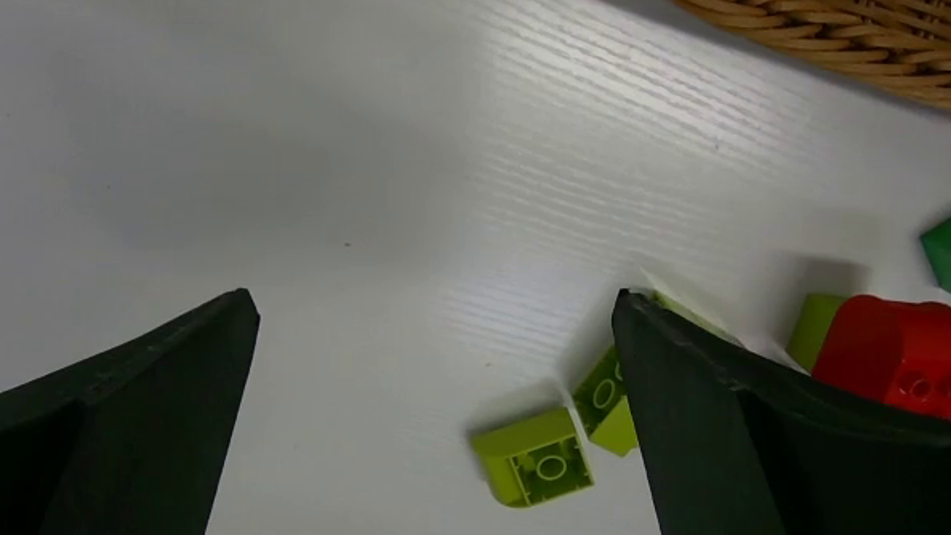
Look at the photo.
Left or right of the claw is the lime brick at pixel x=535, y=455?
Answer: right
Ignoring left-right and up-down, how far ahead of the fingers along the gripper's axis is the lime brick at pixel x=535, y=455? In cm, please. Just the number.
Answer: 1.8
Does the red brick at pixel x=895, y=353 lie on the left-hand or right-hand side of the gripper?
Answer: right
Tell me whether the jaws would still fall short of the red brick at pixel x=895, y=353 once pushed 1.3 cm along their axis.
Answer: Yes
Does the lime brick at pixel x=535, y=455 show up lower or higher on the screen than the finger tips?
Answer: Lower
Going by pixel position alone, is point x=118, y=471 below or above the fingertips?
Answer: Below
